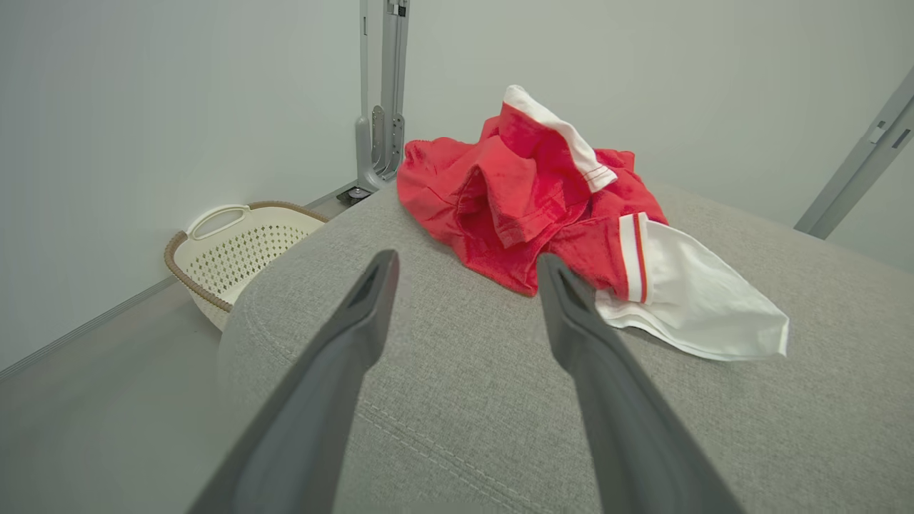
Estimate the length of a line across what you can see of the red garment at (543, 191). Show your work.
Physical span ~ 13.3 cm
Edges: (492, 279), (577, 134)
Span in the image = sqrt((577 - 492)**2 + (279 - 134)**2) = 168 px
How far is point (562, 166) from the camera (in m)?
0.28
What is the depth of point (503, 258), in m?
0.26
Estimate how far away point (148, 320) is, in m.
0.54
